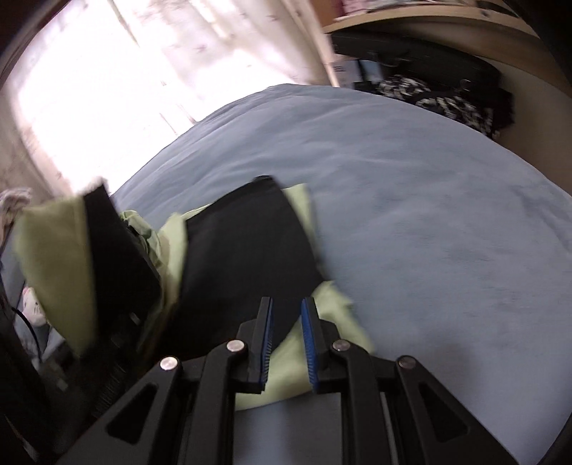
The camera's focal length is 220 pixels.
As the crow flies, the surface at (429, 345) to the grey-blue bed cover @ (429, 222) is 11.9 cm.
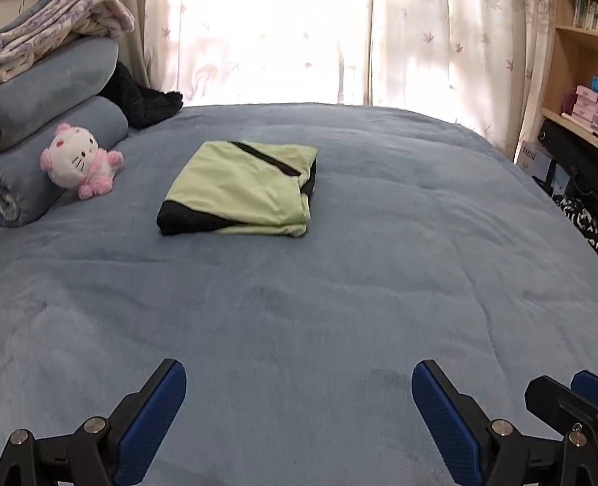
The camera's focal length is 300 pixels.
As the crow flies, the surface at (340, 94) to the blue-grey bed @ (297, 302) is 122.6 cm.
